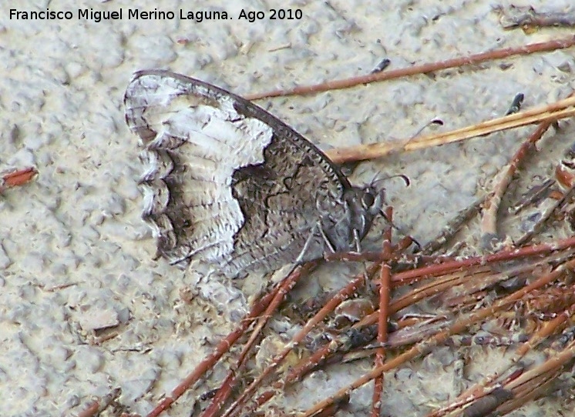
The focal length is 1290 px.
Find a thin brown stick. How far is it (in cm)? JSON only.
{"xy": [504, 185], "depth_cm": 16.0}
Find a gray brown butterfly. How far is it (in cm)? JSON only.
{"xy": [237, 181], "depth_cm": 16.0}
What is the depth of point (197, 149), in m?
0.160
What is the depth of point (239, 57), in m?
0.179
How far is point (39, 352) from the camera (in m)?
0.152
